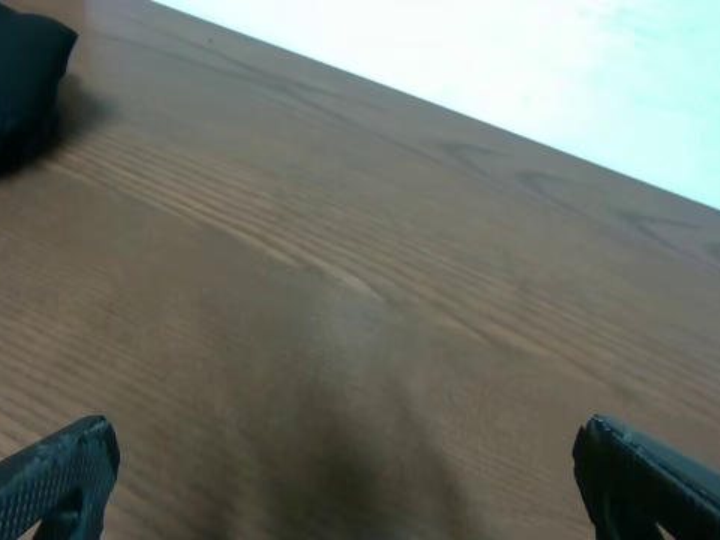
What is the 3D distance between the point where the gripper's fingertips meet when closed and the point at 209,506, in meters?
0.149

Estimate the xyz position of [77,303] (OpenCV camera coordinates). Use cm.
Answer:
(-15.8, 1.9, 26.7)

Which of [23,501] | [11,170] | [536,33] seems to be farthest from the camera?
[536,33]

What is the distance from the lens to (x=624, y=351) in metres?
0.351

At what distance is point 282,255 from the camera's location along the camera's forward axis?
1.100 ft

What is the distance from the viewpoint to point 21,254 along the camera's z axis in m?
0.281

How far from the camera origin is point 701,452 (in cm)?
30.1

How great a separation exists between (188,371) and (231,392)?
26mm

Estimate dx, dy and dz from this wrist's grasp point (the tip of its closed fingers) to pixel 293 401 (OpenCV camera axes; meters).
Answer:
(-0.033, 0.036, 0.163)

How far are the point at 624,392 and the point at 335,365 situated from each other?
19.5cm

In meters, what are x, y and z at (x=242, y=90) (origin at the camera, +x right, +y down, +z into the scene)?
(-0.121, -0.184, 0.497)

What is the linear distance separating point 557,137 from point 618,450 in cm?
56.4

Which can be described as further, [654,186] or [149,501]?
[654,186]

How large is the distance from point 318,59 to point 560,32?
27.7 cm

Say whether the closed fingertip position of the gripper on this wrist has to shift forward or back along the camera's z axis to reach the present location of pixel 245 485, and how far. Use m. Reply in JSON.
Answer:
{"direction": "forward", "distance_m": 0.126}

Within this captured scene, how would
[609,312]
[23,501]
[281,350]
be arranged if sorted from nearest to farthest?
[23,501], [281,350], [609,312]

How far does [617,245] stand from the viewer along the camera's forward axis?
45.7 cm

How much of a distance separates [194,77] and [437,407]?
1.344 ft

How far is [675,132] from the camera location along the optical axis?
540 millimetres

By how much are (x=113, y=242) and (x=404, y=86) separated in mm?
412

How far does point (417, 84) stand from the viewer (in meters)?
0.589

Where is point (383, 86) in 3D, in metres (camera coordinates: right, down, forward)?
(0.028, -0.223, 0.592)

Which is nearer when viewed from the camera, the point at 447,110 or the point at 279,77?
the point at 279,77

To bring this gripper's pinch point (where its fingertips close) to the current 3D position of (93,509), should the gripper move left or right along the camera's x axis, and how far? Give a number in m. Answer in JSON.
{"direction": "left", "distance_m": 0.045}

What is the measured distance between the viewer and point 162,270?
30.0cm

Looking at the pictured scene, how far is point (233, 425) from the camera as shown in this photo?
24.0 centimetres

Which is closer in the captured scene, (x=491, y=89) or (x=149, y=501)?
(x=149, y=501)
